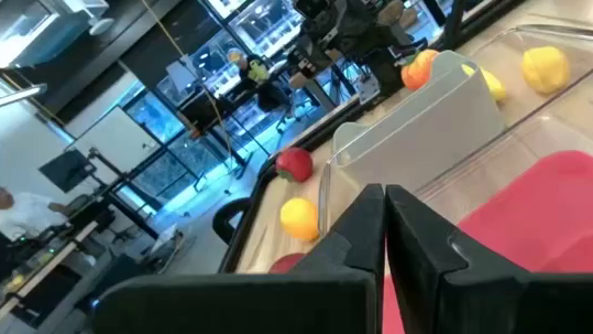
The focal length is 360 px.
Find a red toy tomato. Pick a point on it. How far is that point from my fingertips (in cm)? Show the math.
Where the fingertips would meet: at (383, 202), depth ≈ 11.0 cm
Red toy tomato: at (294, 163), depth ≈ 66.0 cm
Ahead = object depth - fingertip depth = 66.0 - 11.0 = 55.0 cm
Right of the fingertips ≈ -11.4 cm
Down from the fingertips ≈ 2.4 cm
Straight-line distance = √(ahead² + right² + down²) = √(55.0² + (-11.4)² + 2.4²) = 56.2 cm
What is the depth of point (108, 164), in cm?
381.5
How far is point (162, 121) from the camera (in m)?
4.17
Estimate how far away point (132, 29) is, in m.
3.99
